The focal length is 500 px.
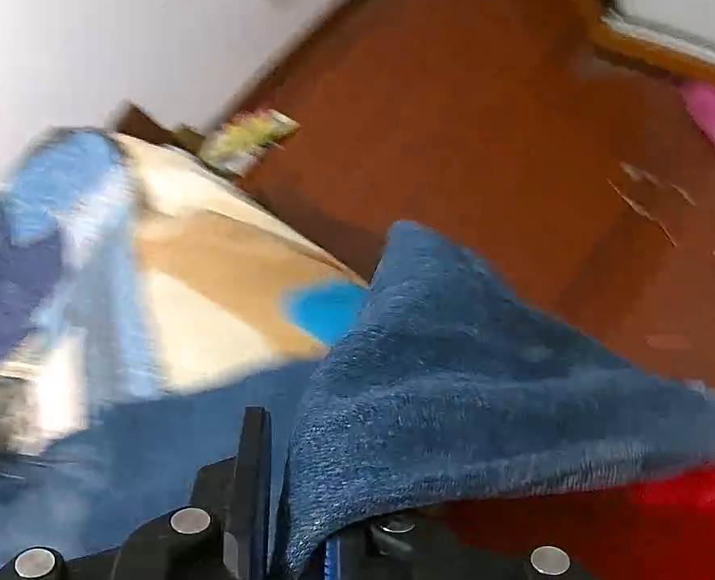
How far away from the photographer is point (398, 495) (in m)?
0.081

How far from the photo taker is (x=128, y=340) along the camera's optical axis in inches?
12.70

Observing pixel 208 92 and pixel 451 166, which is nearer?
pixel 451 166

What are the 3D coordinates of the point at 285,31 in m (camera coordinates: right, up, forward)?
(-0.224, 0.907, 1.563)

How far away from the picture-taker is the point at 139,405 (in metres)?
0.260

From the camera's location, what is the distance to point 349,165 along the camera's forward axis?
4.001ft

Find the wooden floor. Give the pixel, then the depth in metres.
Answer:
(499, 125), 1.034 metres

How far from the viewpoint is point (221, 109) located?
1.583m

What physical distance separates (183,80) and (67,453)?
145.4 cm

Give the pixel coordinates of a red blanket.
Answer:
(692, 567)

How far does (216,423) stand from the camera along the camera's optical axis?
0.238 metres

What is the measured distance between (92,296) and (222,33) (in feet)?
4.462

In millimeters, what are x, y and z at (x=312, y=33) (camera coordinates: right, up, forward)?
(-133, 927, 1622)

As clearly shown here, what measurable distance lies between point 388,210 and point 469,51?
536 mm

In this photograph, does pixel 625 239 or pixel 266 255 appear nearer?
pixel 266 255

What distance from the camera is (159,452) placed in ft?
0.776

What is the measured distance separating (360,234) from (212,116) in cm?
84.1

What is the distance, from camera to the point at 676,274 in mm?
685

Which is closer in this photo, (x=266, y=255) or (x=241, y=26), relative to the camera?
(x=266, y=255)
